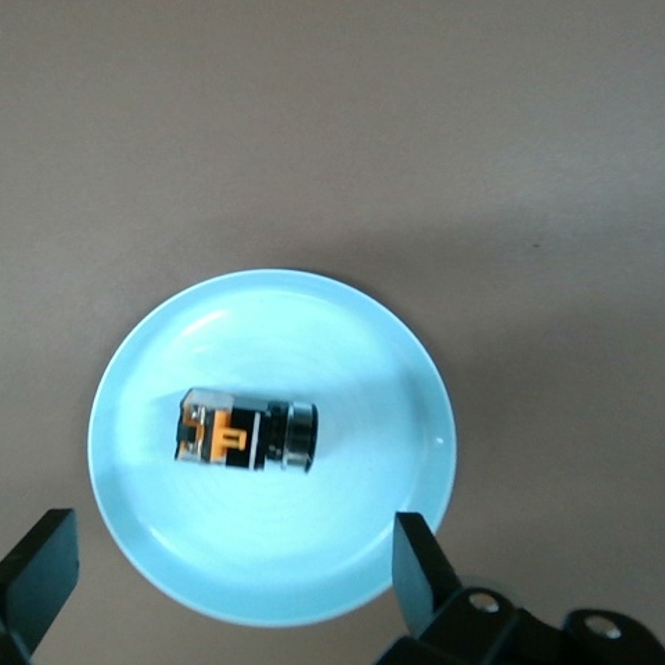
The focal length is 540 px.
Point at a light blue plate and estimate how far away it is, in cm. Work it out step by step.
Pixel: (272, 547)
Edges: (157, 585), (382, 308)
Apparent size = sqrt((382 - 157)^2 + (585 - 308)^2) = 357 px
True size: about 18.4 cm
Distance = focal length * true size / apparent size = 540 * 18.4 / 357 = 27.8 cm
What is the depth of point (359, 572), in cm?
28.5
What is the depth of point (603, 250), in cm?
27.3
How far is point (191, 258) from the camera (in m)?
0.277
